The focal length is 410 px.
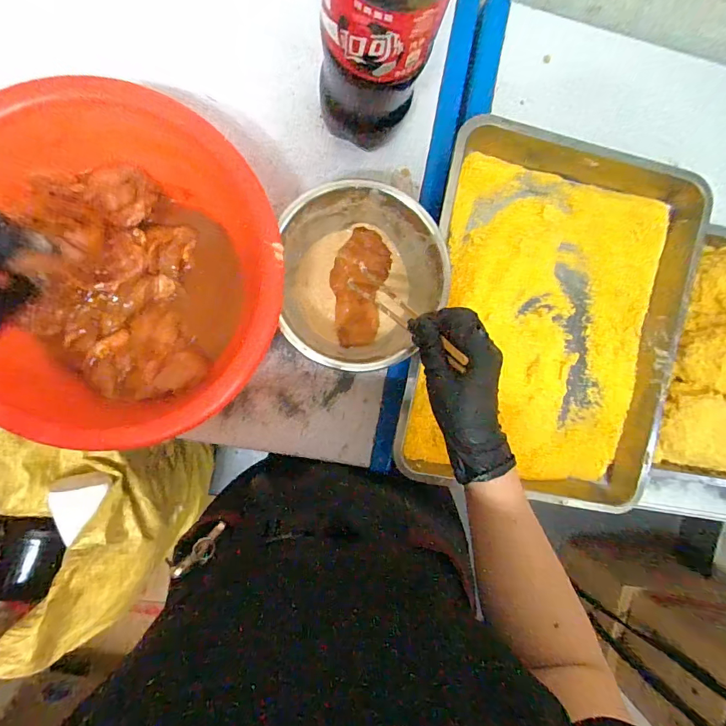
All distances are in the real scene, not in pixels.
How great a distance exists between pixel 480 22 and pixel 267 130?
31.7cm

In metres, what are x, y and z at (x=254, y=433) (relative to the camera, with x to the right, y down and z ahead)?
(-0.139, 0.091, 0.521)

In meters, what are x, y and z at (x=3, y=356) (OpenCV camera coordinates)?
(-0.366, -0.005, 0.419)

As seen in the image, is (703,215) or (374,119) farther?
(703,215)

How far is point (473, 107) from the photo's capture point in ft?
1.838

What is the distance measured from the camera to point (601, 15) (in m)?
0.602

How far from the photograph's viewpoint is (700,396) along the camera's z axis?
59.4cm

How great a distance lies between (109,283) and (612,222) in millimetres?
621

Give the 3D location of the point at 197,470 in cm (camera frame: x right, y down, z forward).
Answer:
(-45.7, 29.8, 112.2)

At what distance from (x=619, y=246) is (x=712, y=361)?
0.204 m

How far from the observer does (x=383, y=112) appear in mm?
458

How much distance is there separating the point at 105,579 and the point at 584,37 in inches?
45.26

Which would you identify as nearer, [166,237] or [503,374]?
[166,237]

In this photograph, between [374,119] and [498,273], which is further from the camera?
[498,273]

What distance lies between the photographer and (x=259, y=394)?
20.68 inches

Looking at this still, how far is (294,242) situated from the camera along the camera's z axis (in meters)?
0.475

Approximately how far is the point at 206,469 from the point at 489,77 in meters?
1.119

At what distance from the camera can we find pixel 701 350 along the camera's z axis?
1.901 ft

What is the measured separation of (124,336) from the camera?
481 mm

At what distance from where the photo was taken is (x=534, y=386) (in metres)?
0.561

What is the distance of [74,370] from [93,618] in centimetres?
60.0
